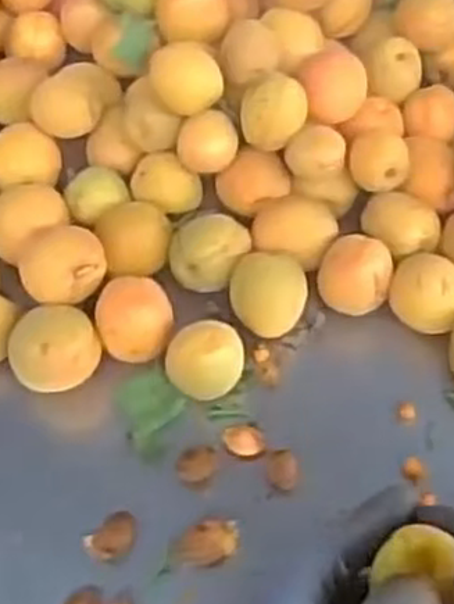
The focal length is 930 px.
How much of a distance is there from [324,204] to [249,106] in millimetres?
71

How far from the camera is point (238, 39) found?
1.740 feet

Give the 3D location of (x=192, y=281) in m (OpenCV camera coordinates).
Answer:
(-0.019, -0.012, 0.512)

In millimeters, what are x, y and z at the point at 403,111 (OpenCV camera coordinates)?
(110, -119, 568)

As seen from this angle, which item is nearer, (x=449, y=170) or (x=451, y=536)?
(x=451, y=536)

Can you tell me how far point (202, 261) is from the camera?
50.6cm

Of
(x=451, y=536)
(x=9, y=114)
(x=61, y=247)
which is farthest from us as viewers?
(x=9, y=114)

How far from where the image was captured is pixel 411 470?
1.542 feet

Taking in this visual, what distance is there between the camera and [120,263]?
51.4cm

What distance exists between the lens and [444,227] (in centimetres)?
52.3

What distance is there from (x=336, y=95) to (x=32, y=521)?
0.289m

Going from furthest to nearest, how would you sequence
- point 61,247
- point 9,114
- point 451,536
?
point 9,114 → point 61,247 → point 451,536

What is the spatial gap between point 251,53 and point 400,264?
0.491 ft

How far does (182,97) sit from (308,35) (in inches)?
3.86

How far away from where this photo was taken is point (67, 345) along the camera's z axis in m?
0.478

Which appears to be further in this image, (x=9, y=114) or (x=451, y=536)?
(x=9, y=114)

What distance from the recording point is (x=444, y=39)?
22.20 inches

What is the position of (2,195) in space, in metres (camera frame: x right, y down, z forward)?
(-0.132, -0.064, 0.548)

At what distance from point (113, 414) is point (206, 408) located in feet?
0.172

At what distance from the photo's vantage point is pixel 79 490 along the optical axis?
0.497 metres

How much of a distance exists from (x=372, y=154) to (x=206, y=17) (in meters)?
0.141

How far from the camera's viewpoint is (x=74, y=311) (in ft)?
1.620
